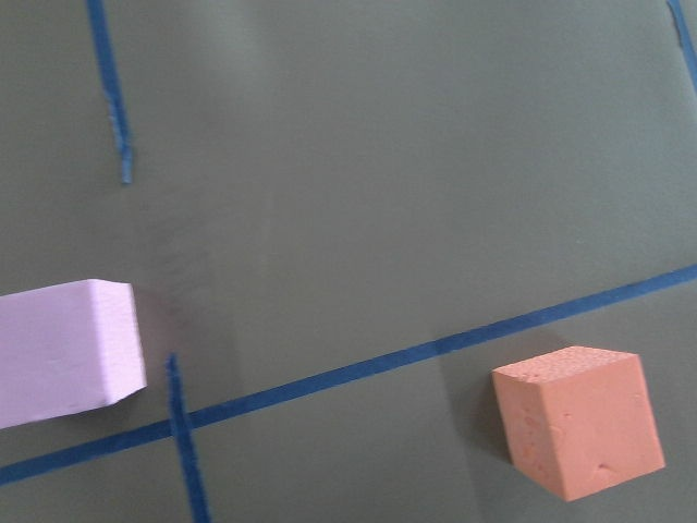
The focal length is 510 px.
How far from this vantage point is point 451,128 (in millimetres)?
339

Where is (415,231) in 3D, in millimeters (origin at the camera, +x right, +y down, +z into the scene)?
(43, -21, 327)

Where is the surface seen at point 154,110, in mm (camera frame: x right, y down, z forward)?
(-120, -95, 313)

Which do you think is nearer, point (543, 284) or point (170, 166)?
point (170, 166)

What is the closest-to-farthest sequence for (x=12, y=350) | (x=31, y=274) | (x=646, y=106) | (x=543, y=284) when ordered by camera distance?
(x=12, y=350) < (x=31, y=274) < (x=543, y=284) < (x=646, y=106)

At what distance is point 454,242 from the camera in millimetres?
330

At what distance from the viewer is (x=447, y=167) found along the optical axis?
335 millimetres

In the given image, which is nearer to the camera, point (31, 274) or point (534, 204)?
point (31, 274)

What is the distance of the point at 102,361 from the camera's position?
0.240m

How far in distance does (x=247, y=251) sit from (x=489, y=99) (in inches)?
7.59

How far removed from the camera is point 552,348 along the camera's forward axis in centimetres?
33.3

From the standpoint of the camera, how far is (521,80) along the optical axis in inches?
13.80

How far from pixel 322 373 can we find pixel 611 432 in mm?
164

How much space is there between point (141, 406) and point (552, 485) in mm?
238

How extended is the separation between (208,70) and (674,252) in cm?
33.9

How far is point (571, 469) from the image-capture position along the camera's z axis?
0.879 feet

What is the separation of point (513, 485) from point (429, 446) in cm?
6.1

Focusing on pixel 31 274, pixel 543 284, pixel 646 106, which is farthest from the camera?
pixel 646 106

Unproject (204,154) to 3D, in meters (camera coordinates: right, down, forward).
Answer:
(-0.090, -0.068, 0.315)

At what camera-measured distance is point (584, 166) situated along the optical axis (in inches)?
13.74

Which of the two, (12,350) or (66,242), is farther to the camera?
(66,242)

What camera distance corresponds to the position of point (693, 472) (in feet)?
1.118

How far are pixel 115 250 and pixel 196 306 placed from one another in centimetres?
5.8
